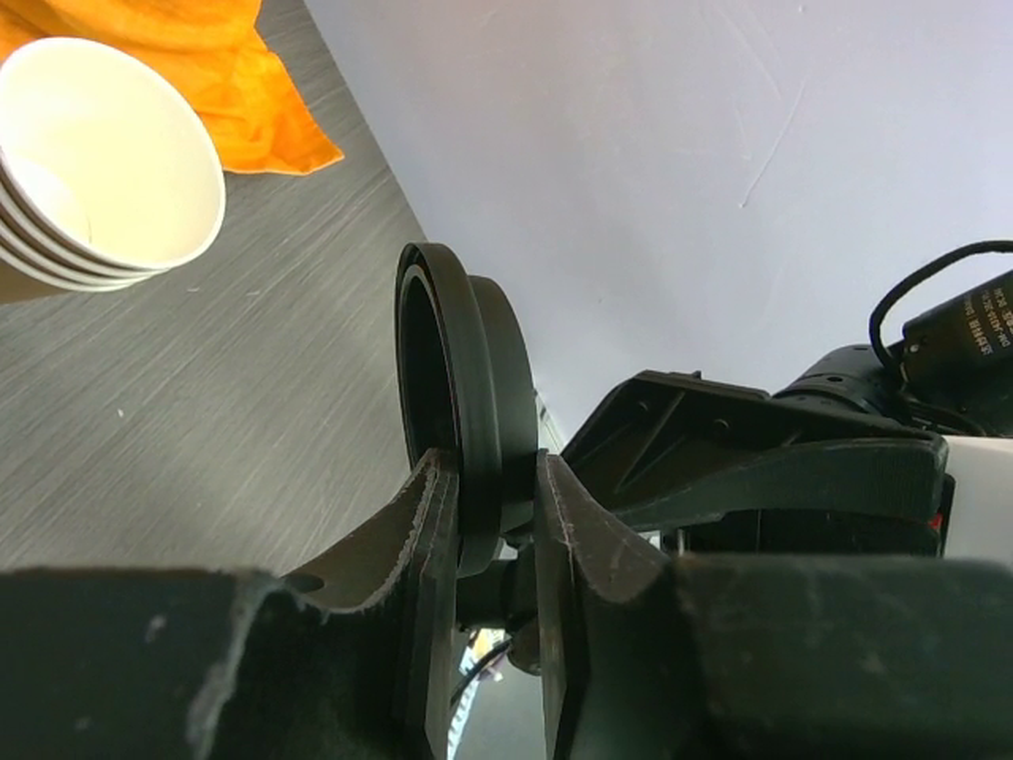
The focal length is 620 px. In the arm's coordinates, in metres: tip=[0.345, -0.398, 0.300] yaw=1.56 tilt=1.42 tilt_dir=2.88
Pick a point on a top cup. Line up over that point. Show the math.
Top cup: at (111, 162)
Spot straight below the gripper: left of the image
Offset right in the image ≈ -0.039 m (measured parallel to the ground, though from here the point appears right of the landing spot)
Offset up in the image ≈ 0.133 m
Image right, in the arm's axes = (cos(yaw), sin(yaw)) = (cos(1.56), sin(1.56)) = (0.011, 1.000)
Image up, in the arm's axes = (-sin(yaw), cos(yaw)) = (-1.000, 0.011)
Move = offset right * image right + offset up * image up = -0.039 * (0.011, 1.000) + 0.133 * (-1.000, 0.011) = (-0.133, -0.038) m
Goal = tip + move = (0.345, -0.398) + (-0.133, -0.038) = (0.212, -0.436) m
Length of the move = sqrt((-0.133)^2 + (-0.038)^2) = 0.138 m
Lined up before moving (within 0.02 m)? 0.138 >= 0.02, so no
